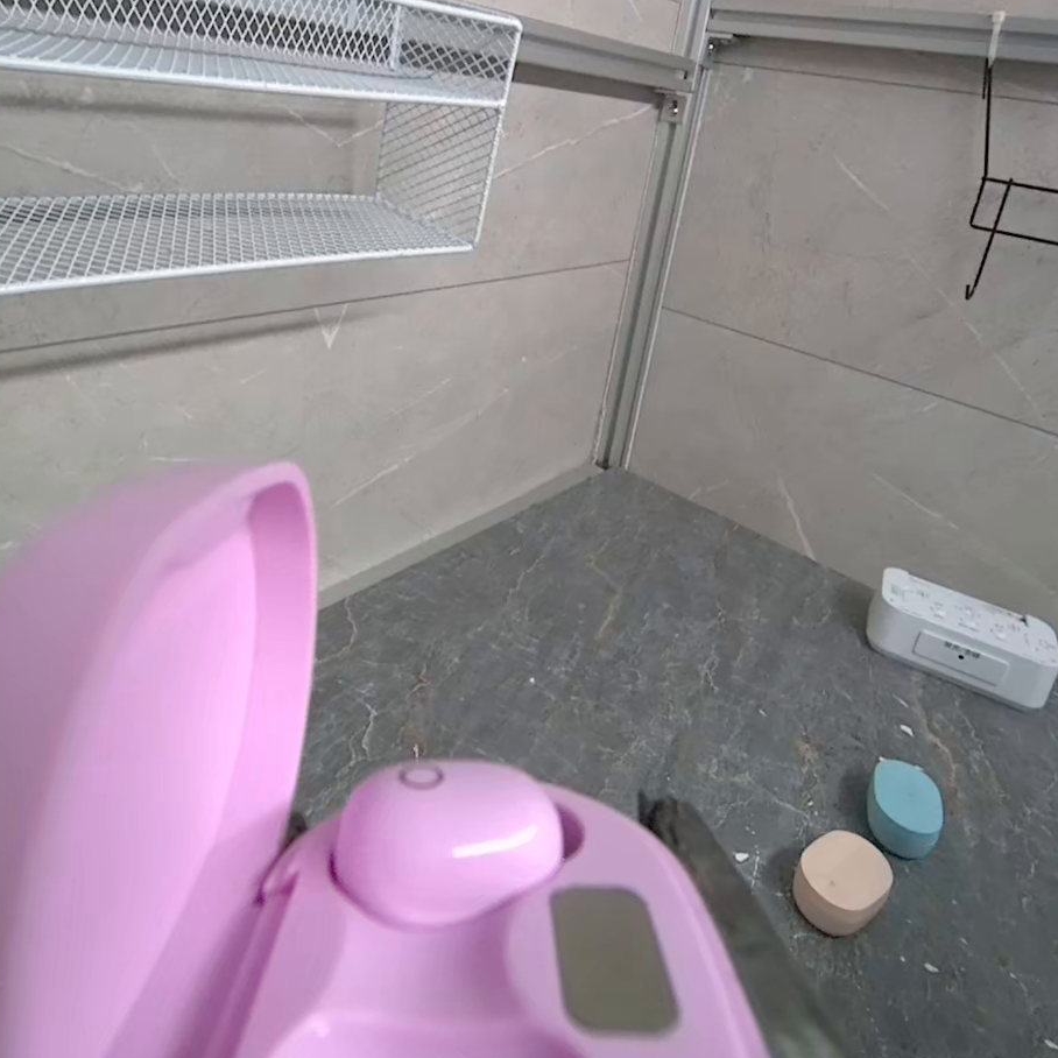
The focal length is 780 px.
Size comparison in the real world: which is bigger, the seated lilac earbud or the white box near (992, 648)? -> white box
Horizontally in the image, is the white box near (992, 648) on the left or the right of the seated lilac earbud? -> right
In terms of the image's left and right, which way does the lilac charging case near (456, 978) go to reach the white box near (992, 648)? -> right
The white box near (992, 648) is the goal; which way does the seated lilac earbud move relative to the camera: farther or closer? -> farther
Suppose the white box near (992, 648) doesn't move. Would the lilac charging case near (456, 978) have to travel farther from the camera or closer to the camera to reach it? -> farther
